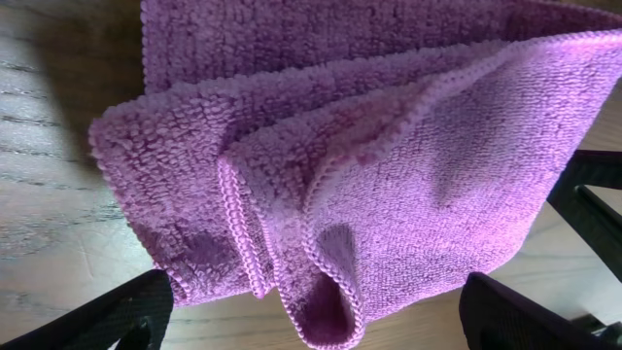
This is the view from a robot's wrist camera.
<question>How should I move, left or right, to get my gripper in line with the purple cloth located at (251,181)?
A: right
B: left</question>
<answer>B</answer>
